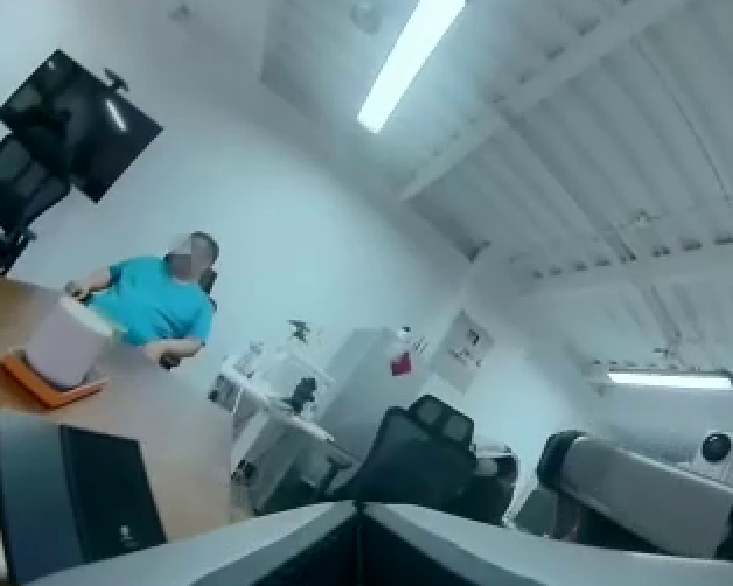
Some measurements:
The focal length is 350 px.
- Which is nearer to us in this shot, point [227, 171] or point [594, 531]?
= point [594, 531]
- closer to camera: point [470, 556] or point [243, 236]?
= point [470, 556]
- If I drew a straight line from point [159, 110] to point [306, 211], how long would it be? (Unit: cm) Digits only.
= 165
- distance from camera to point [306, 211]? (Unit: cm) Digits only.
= 318
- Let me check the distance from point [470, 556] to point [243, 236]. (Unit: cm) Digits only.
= 314
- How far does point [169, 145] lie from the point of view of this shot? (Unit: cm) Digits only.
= 277
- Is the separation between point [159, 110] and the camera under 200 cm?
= no
